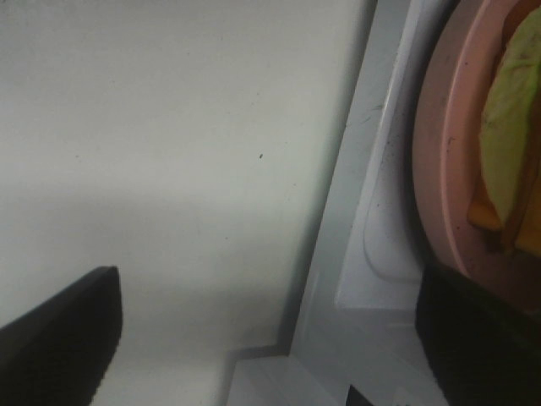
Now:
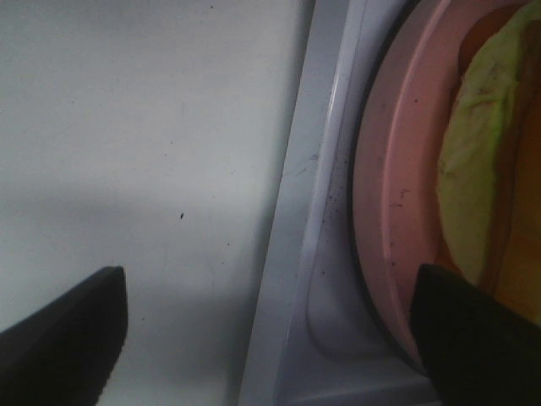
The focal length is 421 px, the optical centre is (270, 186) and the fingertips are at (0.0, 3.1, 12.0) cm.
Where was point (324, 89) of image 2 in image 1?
[389, 52]
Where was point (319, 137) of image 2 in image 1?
[384, 90]
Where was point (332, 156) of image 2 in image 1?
[393, 107]
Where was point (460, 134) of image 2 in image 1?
[502, 92]
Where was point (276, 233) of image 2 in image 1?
[340, 172]
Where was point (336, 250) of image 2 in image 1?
[389, 189]
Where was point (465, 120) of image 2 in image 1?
[507, 80]
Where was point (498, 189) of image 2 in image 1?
[530, 138]
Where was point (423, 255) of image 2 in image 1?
[462, 196]
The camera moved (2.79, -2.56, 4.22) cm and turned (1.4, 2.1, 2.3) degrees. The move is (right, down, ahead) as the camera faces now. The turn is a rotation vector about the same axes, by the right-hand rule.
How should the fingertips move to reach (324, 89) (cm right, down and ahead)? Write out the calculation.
Match in image 1: (389, 52)
Lens distortion: small
Corrected for the turn = (389, 52) rotated by (-1.4, -2.1, -2.3) degrees = (367, 60)
Disparity in x = 367 - 324 = 43 px
Pixels from centre = 367 - 270 = 97 px
Depth = (focal length * move right - pixels from centre * move ahead) / disparity = (421 * 2.79 - 97 * 4.22) / 43 = (1174.59 - 409.34) / 43 = 765.25 / 43 = 17.8 cm
Right of the camera = (x - centre x) * depth / focal length = (324 - 270) * 17.8 / 421 = 2.3 cm
Down from the camera = (y - centre y) * depth / focal length = (89 - 186) * 17.8 / 421 = -4.1 cm
Offset = (right, down, depth) - fingertips = (2.3, -4.1, 17.8) - (0.0, 3.1, 12.0) = (2.3, -7.2, 5.8) cm
Is that point where the fingertips would close? no
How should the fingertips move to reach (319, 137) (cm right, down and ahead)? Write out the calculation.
Match in image 1: (384, 90)
Lens distortion: small
Corrected for the turn = (384, 90) rotated by (-1.4, -2.1, -2.3) degrees = (363, 97)
Disparity in x = 363 - 319 = 44 px
Pixels from centre = 363 - 270 = 93 px
Depth = (focal length * move right - pixels from centre * move ahead) / disparity = (421 * 2.79 - 93 * 4.22) / 44 = (1174.59 - 392.46) / 44 = 782.13 / 44 = 17.8 cm
Right of the camera = (x - centre x) * depth / focal length = (319 - 270) * 17.8 / 421 = 2.1 cm
Down from the camera = (y - centre y) * depth / focal length = (137 - 186) * 17.8 / 421 = -2.1 cm
Offset = (right, down, depth) - fingertips = (2.1, -2.1, 17.8) - (0.0, 3.1, 12.0) = (2.1, -5.2, 5.8) cm
Is that point where the fingertips would close? no
